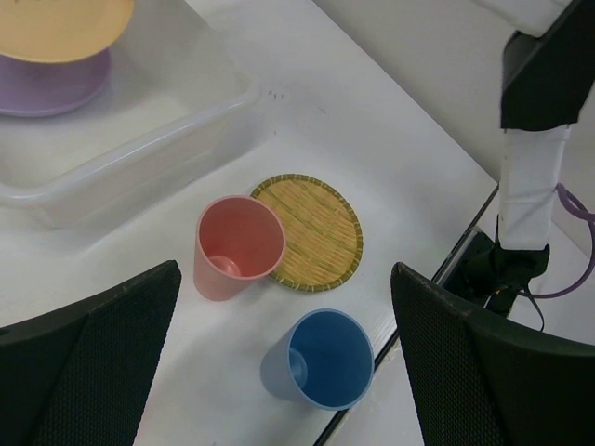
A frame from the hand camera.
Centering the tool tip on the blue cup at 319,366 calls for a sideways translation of three centimetres right.
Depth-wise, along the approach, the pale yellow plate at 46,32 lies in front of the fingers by thirty-one centimetres.
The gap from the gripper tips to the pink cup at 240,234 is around twenty-six centimetres.
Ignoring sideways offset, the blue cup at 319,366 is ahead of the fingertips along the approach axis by six centimetres.
